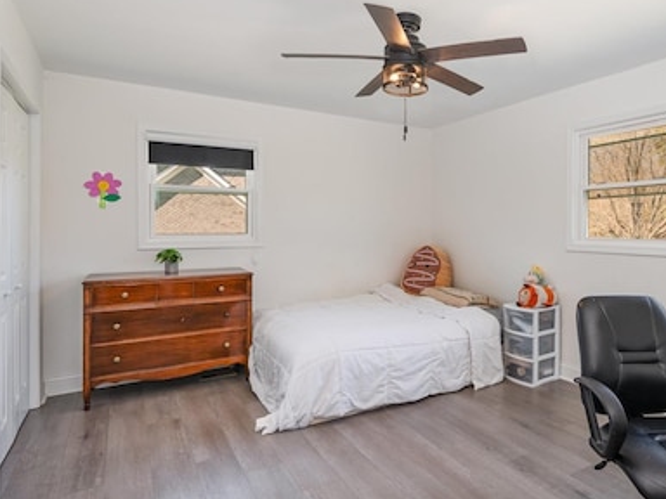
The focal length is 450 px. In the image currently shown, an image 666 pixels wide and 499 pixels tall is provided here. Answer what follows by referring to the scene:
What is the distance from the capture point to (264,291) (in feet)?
14.9

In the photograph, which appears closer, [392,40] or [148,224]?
[392,40]

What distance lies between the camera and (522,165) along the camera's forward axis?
3927 millimetres

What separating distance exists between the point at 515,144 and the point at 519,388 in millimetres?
2193

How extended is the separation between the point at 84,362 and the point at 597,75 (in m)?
4.27

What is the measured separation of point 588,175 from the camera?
11.3ft

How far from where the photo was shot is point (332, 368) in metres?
3.09

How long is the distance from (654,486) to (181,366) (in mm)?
3221

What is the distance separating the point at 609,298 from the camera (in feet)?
6.09

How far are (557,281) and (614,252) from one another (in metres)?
0.59

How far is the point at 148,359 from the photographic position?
12.1 feet

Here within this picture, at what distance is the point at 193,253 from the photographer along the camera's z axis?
14.2 ft

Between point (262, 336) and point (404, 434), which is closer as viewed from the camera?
point (404, 434)

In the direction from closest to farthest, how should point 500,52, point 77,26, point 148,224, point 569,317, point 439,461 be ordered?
point 500,52 → point 439,461 → point 77,26 → point 569,317 → point 148,224

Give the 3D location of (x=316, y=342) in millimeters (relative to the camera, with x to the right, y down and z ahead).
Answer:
(-79, 622, 3164)

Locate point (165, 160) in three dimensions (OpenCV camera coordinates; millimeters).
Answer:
(-1393, -787, 4234)

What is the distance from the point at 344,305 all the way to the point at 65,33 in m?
2.78

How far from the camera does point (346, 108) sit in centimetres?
446

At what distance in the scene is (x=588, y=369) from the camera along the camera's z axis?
177 cm

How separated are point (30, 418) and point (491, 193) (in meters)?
4.02

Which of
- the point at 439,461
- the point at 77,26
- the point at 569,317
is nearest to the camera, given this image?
the point at 439,461

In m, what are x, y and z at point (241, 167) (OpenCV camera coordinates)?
(-0.81, -0.79, 4.46)

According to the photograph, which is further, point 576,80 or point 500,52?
point 576,80
